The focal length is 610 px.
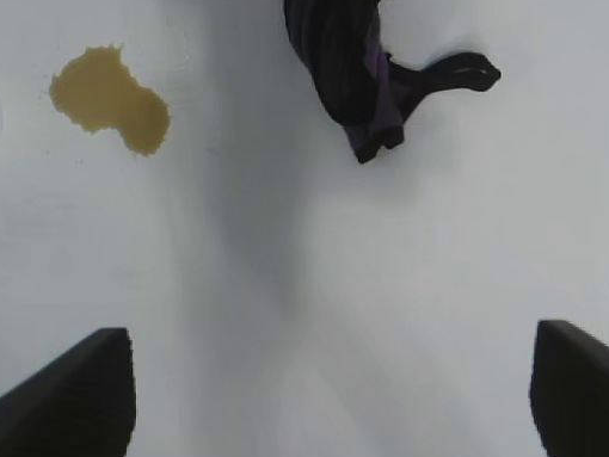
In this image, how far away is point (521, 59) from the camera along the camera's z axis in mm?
307

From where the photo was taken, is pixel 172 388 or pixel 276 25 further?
pixel 172 388

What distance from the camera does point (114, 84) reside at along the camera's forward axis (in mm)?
403

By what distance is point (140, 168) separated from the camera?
404mm

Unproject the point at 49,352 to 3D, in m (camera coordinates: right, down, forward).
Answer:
(-0.185, 0.090, 0.456)

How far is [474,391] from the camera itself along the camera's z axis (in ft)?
1.110

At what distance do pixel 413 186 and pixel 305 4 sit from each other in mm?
112

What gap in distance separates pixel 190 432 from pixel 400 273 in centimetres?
18.4

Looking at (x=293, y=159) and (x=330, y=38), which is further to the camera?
(x=293, y=159)

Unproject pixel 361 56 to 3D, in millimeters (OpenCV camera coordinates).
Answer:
(28, -85, 301)

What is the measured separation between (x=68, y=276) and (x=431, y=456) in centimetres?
27.2

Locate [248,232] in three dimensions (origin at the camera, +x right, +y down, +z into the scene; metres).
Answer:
(-0.034, 0.002, 0.380)

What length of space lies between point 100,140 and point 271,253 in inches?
5.63

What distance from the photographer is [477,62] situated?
311mm

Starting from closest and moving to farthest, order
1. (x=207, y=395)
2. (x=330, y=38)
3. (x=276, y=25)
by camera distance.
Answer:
(x=330, y=38)
(x=276, y=25)
(x=207, y=395)

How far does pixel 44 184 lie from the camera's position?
43.8 centimetres

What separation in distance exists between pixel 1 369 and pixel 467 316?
352 millimetres

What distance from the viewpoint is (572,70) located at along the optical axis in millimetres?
300

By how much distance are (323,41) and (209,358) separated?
215 millimetres

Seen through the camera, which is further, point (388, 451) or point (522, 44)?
point (388, 451)

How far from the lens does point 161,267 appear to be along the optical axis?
0.409 metres

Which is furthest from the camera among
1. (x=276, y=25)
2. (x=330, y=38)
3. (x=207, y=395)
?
(x=207, y=395)

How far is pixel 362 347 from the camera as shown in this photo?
0.361 meters
